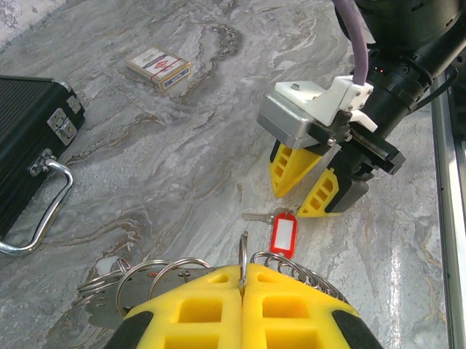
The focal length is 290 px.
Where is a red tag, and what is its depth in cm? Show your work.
Pixel: (285, 223)
Edges: (272, 233), (296, 236)
Size in the image = sqrt((296 - 272)^2 + (236 - 233)^2) = 24 px
Physical size: about 2.3 cm
Distance from the camera = focal length * physical size / size in the image = 290 * 2.3 / 24 = 27.8 cm
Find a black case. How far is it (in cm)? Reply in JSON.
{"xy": [41, 109], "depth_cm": 31.2}
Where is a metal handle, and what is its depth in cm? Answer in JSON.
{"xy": [9, 250], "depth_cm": 26.0}
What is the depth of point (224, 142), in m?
0.350
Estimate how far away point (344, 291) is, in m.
0.241
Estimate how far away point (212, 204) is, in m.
0.300
